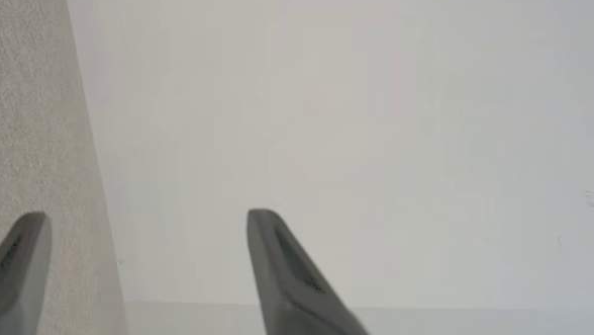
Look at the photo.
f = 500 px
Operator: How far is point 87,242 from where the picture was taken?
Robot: 34 centimeters
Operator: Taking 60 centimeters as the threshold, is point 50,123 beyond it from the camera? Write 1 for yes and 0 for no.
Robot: 0
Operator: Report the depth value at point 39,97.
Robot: 25 centimeters
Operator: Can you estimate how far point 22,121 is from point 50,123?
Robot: 4 centimeters
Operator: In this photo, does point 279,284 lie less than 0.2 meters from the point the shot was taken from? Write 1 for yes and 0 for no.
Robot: 1
